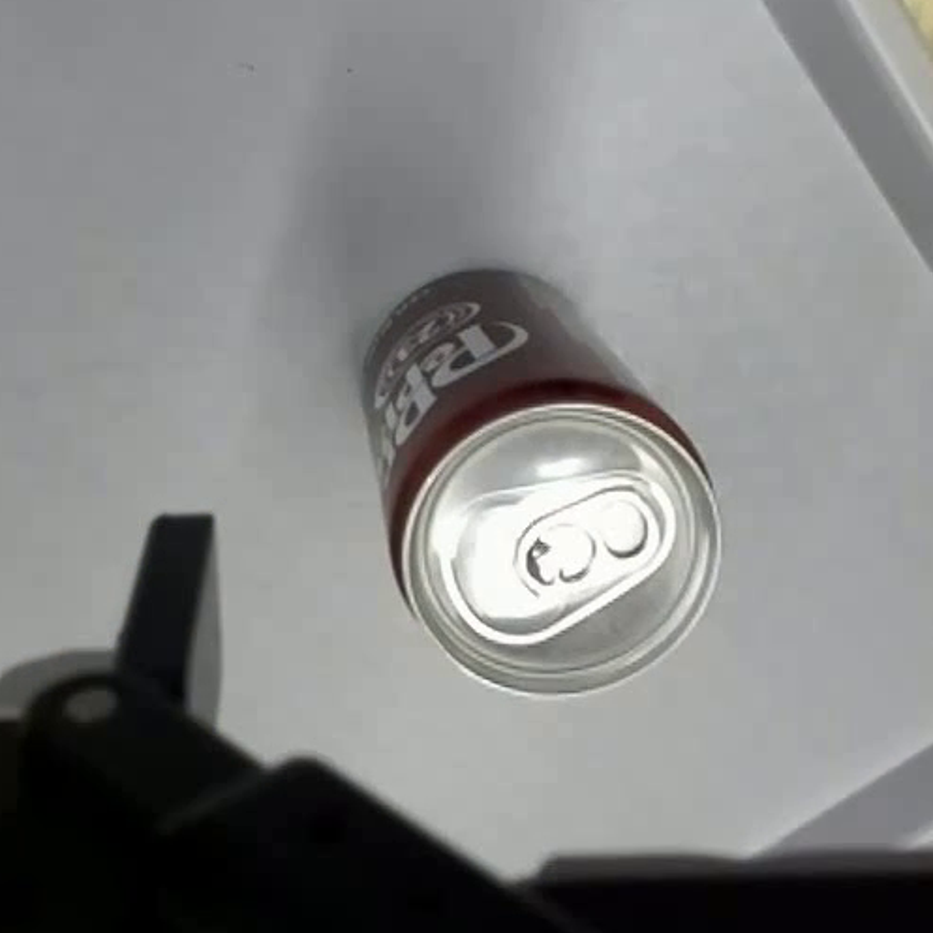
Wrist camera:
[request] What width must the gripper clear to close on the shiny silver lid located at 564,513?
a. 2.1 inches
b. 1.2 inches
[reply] a
